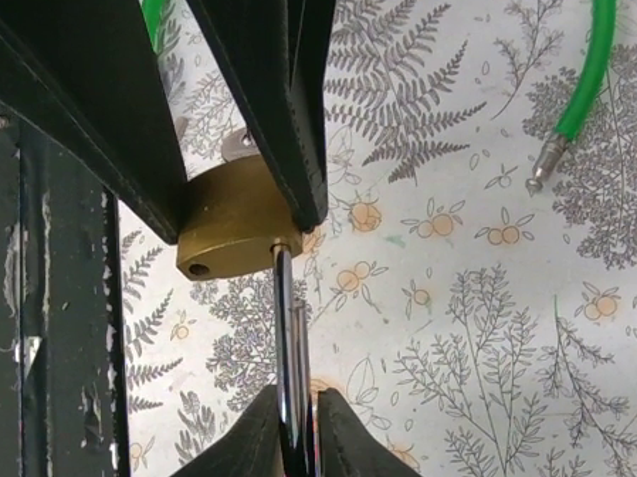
What depth would a depth sensor at the camera report for the brass padlock at pixel (241, 223)? (Unit: meters) 0.14 m.
left or right to line up w/ the brass padlock at pixel (241, 223)? Left.
